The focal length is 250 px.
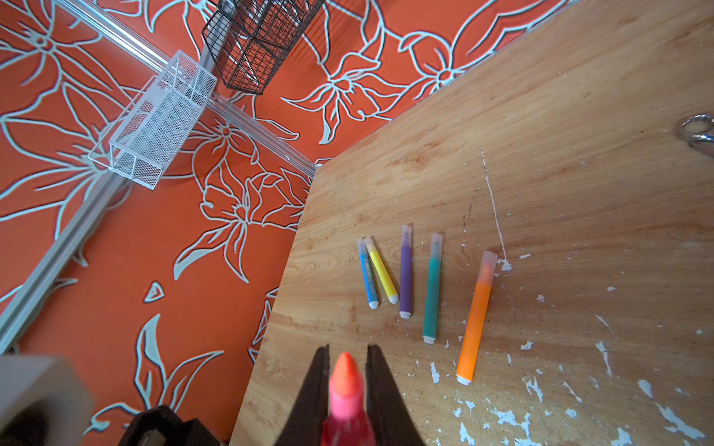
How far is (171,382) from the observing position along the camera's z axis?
0.537 m

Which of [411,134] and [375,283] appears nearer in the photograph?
[375,283]

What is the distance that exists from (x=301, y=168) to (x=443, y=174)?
566 mm

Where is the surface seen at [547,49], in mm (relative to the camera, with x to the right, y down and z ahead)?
(287, -224, 358)

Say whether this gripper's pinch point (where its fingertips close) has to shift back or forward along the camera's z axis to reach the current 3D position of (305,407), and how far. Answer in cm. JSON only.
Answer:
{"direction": "back", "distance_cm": 2.9}

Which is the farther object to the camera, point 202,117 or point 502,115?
point 202,117

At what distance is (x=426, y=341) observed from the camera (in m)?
0.300

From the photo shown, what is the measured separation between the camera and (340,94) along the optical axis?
0.621 meters

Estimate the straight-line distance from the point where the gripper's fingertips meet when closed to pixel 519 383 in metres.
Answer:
0.227

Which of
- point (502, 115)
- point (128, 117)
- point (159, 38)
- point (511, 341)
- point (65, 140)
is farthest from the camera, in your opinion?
point (159, 38)

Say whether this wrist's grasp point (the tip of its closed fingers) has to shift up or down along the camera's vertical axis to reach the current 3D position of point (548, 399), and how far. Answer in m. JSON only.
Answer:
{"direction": "down", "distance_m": 0.094}

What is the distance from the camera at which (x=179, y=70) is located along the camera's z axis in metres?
0.540

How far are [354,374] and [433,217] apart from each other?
33.1 cm

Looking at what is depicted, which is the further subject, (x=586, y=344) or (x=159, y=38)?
(x=159, y=38)

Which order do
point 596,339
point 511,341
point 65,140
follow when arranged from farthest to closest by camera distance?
point 65,140
point 511,341
point 596,339

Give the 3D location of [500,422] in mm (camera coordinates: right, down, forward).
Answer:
(138, 176, 227)

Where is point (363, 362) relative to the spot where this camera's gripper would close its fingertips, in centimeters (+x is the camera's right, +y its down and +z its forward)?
(2.2, 15.1, 27.2)

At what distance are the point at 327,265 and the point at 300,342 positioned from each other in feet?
0.502

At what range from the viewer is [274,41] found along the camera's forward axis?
51.5cm

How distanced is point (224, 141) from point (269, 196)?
0.190 m

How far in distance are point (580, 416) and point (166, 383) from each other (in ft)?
2.248

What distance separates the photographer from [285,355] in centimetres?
52.3

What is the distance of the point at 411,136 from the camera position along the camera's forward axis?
0.522m

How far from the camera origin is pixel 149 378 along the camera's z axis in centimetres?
51.5

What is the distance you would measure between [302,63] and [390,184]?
13.30 inches

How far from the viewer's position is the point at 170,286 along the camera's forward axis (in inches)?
22.44

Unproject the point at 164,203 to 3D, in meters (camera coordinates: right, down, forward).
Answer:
(-0.438, -0.029, 0.596)
